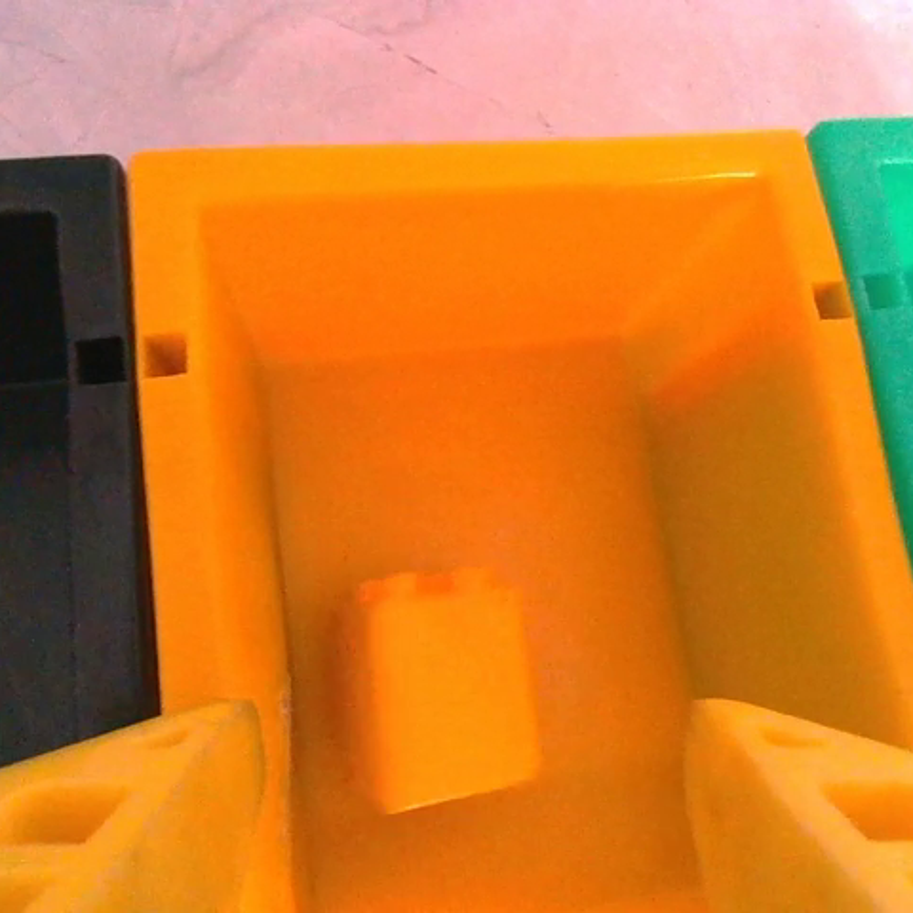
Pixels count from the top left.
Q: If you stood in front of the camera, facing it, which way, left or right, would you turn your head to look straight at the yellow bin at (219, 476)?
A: right
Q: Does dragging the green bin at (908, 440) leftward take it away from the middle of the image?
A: no
